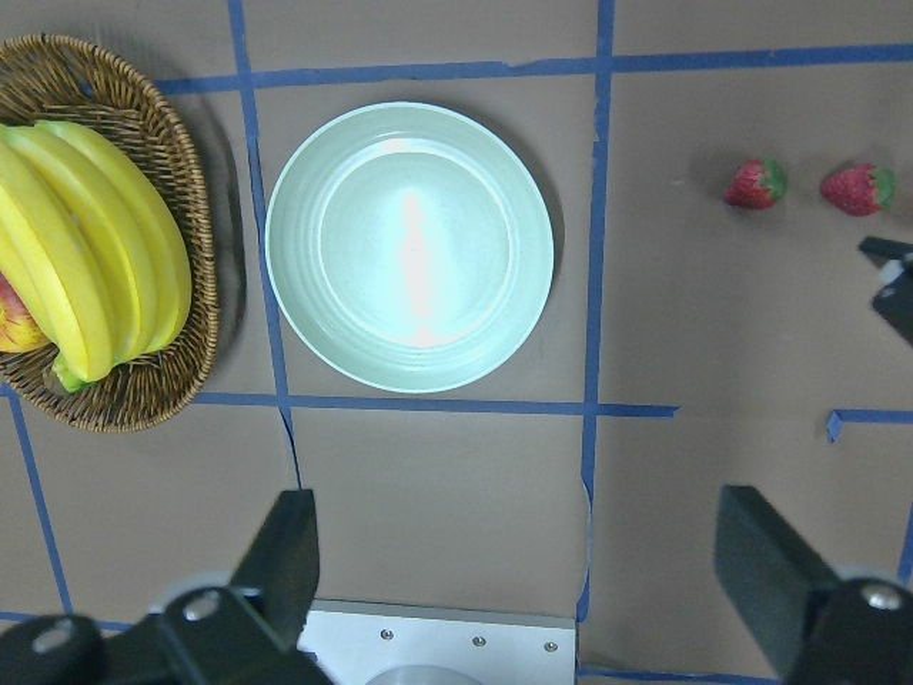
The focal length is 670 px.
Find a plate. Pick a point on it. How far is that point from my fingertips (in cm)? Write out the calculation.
Where the fingertips would meet: pixel (515, 501), depth ≈ 15.9 cm
Plate: pixel (410, 250), depth ≈ 46.8 cm
Ahead = object depth - fingertip depth = 46.8 - 15.9 = 30.9 cm
Right of the fingertips ≈ -5.2 cm
Down from the fingertips ≈ -10.1 cm
Total distance = √(ahead² + right² + down²) = √(30.9² + (-5.2)² + (-10.1)²) = 32.9 cm
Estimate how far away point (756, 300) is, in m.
0.454
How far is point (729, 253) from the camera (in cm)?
44.6
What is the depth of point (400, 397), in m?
0.514
